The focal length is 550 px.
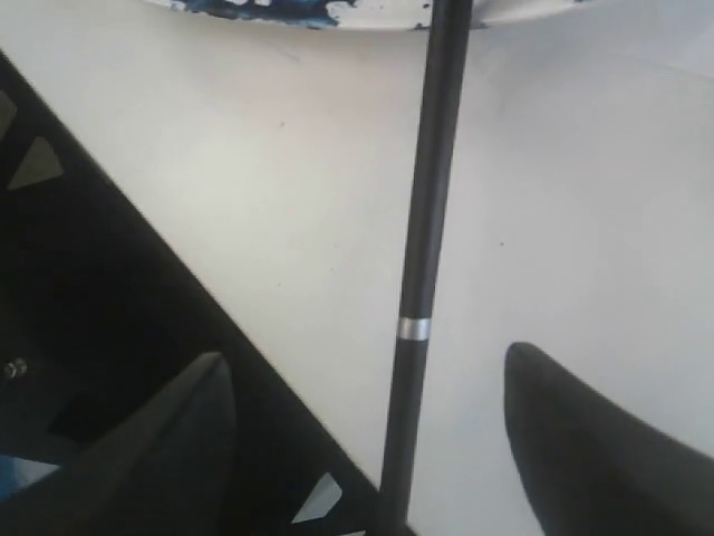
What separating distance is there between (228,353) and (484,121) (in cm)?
13.1

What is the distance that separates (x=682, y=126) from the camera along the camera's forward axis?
0.541 feet

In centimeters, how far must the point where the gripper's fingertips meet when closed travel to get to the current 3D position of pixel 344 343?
8.3

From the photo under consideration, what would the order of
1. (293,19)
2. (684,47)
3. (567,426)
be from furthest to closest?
(293,19) > (684,47) > (567,426)

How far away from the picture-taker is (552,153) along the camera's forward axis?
0.177 metres

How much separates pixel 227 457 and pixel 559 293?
11.5 centimetres

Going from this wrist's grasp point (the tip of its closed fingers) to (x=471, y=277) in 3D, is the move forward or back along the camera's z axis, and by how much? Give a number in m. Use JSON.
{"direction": "forward", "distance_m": 0.068}

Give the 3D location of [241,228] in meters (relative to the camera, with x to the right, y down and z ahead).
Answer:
(-0.045, -0.006, 0.216)

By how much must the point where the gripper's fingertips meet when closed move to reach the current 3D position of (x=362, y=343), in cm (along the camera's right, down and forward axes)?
(0.1, 0.3, 8.1)

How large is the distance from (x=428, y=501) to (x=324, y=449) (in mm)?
42

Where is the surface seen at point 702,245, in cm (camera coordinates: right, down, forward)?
(10.3, 0.0, 16.5)

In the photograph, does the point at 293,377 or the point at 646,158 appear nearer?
the point at 646,158

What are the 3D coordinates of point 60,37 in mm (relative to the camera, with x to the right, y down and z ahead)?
(-128, -90, 242)

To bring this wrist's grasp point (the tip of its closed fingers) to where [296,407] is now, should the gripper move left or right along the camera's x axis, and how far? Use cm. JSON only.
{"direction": "left", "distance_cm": 2.4}

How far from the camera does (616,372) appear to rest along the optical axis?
17.5cm

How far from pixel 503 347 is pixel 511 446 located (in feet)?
0.224

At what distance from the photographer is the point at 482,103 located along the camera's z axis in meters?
0.184

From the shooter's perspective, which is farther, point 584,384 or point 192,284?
point 192,284

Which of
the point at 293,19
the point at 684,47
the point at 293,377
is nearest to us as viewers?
the point at 684,47

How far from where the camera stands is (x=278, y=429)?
21.2 centimetres

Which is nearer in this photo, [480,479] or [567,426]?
[567,426]

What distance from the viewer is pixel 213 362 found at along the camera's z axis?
0.372 ft

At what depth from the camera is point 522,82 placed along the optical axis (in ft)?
0.589

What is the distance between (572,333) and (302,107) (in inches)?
4.82

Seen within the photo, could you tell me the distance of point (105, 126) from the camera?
0.772 feet

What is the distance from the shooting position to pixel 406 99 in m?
0.191
